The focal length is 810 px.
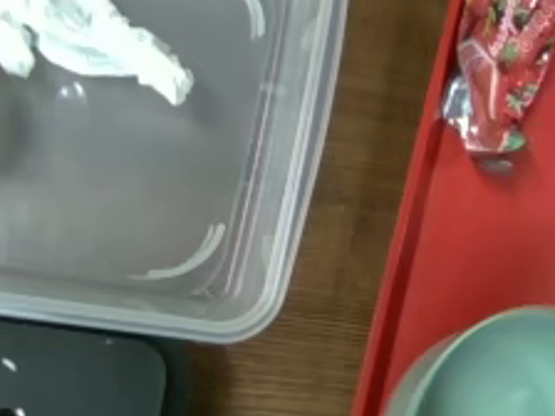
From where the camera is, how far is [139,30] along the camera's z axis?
33.8 centimetres

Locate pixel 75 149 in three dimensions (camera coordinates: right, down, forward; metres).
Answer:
(-0.084, -0.026, 0.366)

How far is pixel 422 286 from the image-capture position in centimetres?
37.9

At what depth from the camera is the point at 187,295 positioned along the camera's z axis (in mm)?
364

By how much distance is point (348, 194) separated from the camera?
38.2cm

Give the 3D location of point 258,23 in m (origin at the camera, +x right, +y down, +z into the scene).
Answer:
(-0.008, -0.086, 0.380)

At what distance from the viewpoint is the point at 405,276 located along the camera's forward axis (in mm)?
378

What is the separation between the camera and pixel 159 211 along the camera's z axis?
14.44 inches

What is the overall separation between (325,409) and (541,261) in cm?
12.6

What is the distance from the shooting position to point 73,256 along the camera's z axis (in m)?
0.361

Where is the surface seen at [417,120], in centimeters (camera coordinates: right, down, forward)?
(6.9, -4.3, 38.9)

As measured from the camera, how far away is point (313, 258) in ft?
1.236

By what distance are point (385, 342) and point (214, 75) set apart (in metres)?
0.146

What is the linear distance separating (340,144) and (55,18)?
134 mm

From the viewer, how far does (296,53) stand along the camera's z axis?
379mm

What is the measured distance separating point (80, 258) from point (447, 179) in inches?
6.65

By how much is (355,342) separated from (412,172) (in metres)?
0.084

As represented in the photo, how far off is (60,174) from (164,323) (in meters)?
0.107
